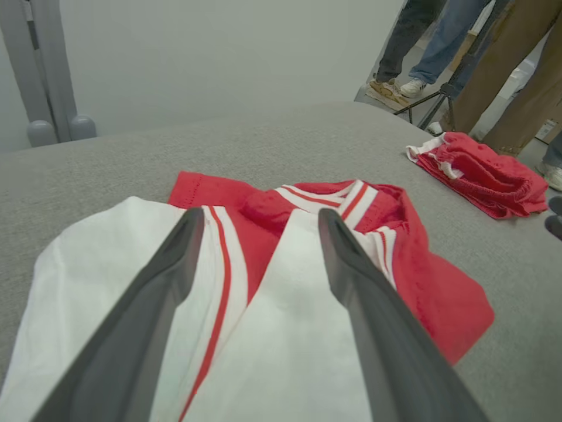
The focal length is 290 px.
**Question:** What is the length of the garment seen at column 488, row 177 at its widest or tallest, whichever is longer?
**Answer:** It measures roughly 0.155 meters.

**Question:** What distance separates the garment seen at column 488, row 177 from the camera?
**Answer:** Roughly 0.332 meters from the viewpoint.

